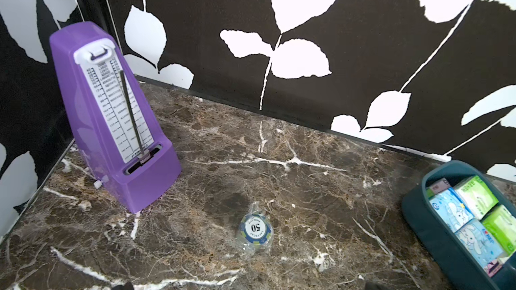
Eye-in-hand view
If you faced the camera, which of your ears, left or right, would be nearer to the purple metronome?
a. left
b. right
b
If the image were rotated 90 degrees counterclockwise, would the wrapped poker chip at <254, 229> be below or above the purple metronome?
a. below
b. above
b
